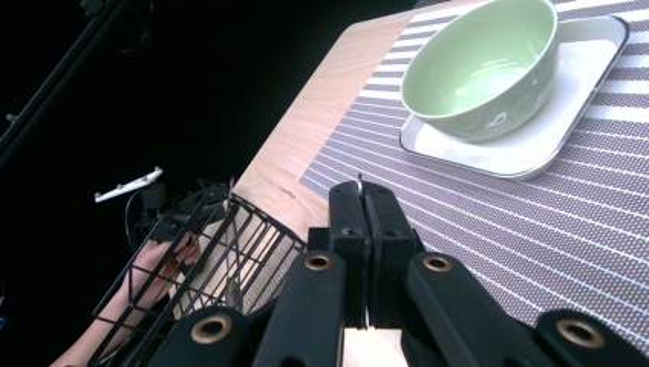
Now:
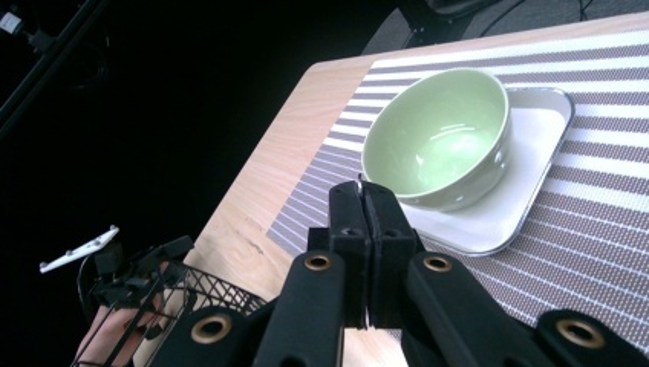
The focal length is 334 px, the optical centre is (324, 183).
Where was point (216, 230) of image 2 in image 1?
[250, 181]
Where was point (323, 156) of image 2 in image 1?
[358, 107]
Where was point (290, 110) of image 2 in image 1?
[325, 70]
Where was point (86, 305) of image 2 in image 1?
[131, 238]
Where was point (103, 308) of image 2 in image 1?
[147, 240]
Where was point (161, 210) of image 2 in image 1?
[194, 175]
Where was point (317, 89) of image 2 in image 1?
[354, 47]
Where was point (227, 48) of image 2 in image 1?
[263, 18]
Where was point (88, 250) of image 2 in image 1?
[136, 185]
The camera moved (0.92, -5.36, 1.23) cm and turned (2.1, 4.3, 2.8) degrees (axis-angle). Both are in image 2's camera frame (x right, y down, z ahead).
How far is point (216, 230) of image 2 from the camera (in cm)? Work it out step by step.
Match in image 1: (250, 181)
Lens distortion: small
Without the rotation = (250, 181) rotated by (-2.1, -4.3, -2.8) degrees = (223, 198)
Shift in y = 198 - 230 = -32 px
Pixels from centre = 198 - 183 = 15 px
Depth = (focal length × move down - pixels from centre × move ahead) / shift = (334 × (-5.36) - 15 × 1.23) / (-32) = (-1790.24 - 18.45) / (-32) = -1808.69 / (-32) = 56.5 cm
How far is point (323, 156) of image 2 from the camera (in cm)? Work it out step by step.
Match in image 1: (358, 107)
Lens distortion: small
Without the rotation = (358, 107) rotated by (-2.1, -4.3, -2.8) degrees = (329, 119)
Shift in y = 119 - 156 = -37 px
Pixels from centre = 119 - 183 = -64 px
Depth = (focal length × move down - pixels from centre × move ahead) / shift = (334 × (-5.36) - (-64) × 1.23) / (-37) = (-1790.24 - (-78.72)) / (-37) = -1711.52 / (-37) = 46.3 cm
